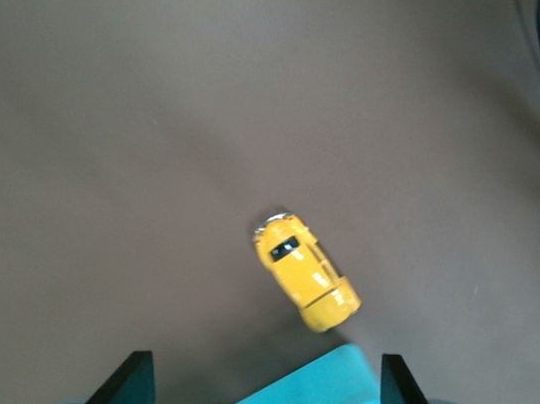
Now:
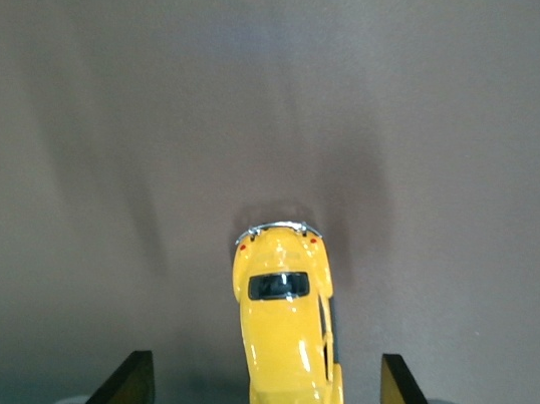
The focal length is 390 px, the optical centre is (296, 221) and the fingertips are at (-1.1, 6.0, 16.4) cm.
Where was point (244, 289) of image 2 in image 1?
[268, 261]
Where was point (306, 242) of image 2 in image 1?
[287, 221]
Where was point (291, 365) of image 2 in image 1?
[315, 289]
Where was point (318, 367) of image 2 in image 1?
[329, 281]
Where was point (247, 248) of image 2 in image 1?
[260, 240]
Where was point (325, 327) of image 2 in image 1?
[320, 257]
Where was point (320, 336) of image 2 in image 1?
[318, 263]
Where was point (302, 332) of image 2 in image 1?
[308, 264]
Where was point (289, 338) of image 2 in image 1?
[304, 271]
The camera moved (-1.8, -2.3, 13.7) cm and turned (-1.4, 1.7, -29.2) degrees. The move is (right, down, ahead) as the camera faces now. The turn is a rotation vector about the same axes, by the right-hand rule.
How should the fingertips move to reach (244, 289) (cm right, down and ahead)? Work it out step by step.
Match in image 1: (268, 261)
Lens distortion: small
Without the rotation = (268, 261) rotated by (1.4, -1.7, 29.2) degrees = (243, 230)
Shift in y = 230 - 289 = -59 px
Pixels from centre = 230 - 221 = 9 px
Depth = (focal length * move down - pixels from centre * move ahead) / shift = (390 * (-2.3) - 9 * 13.7) / (-59) = (-897 - 123.3) / (-59) = -1020.3 / (-59) = 17.3 cm
Right of the camera = (x - centre x) * depth / focal length = (244 - 296) * 17.3 / 390 = -2.3 cm
Down from the camera = (y - centre y) * depth / focal length = (289 - 221) * 17.3 / 390 = 3.0 cm
From the fingertips = (right, down, depth) - fingertips = (-2.3, 3.0, 17.3) - (-1.1, 6.0, 16.4) = (-1.2, -3.0, 0.9) cm
Is that point where the fingertips would close? no
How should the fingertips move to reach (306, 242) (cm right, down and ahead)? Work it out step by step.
Match in image 1: (287, 221)
Lens distortion: small
Without the rotation = (287, 221) rotated by (1.4, -1.7, 29.2) degrees = (279, 205)
Shift in y = 205 - 242 = -37 px
Pixels from centre = 205 - 221 = -16 px
Depth = (focal length * move down - pixels from centre * move ahead) / shift = (390 * (-2.3) - (-16) * 13.7) / (-37) = (-897 - (-219.2)) / (-37) = -677.8 / (-37) = 18.3 cm
Right of the camera = (x - centre x) * depth / focal length = (306 - 296) * 18.3 / 390 = 0.5 cm
Down from the camera = (y - centre y) * depth / focal length = (242 - 221) * 18.3 / 390 = 1.0 cm
From the fingertips = (right, down, depth) - fingertips = (0.5, 1.0, 18.3) - (-1.1, 6.0, 16.4) = (1.6, -5.0, 1.9) cm
Is that point where the fingertips would close? no
